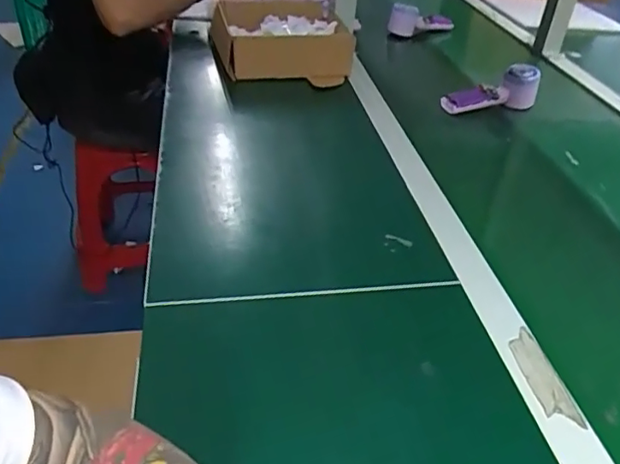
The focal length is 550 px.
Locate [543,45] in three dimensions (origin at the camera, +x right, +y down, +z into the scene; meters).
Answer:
(0.458, -0.365, 1.071)

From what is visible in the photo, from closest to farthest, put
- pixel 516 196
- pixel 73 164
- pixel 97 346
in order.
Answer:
1. pixel 97 346
2. pixel 516 196
3. pixel 73 164

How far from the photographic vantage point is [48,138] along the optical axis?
1.358m

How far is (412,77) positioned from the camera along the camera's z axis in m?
1.133

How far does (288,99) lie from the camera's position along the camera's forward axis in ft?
2.745

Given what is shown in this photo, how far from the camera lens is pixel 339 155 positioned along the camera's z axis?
0.710m

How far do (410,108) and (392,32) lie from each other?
0.508 feet

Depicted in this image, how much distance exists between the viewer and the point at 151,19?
3.312 ft

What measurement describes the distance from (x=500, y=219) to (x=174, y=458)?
108.8 cm

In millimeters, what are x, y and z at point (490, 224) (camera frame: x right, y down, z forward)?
(423, -18, 1286)

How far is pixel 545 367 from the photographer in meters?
0.458

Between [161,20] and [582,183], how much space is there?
773 millimetres

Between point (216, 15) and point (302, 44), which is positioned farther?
point (216, 15)

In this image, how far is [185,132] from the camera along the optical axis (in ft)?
2.299

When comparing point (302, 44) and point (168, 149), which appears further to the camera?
point (302, 44)

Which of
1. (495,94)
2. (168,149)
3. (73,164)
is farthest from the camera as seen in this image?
(73,164)

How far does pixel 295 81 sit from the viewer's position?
88.9cm

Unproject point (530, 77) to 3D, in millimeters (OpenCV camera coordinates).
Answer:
(337, -237, 836)

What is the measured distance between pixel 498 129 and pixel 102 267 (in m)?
1.025

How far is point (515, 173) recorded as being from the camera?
3.856 feet

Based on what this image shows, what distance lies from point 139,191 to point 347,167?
109.7 cm

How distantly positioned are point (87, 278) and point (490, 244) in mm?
1026

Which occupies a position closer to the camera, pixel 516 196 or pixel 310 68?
pixel 310 68
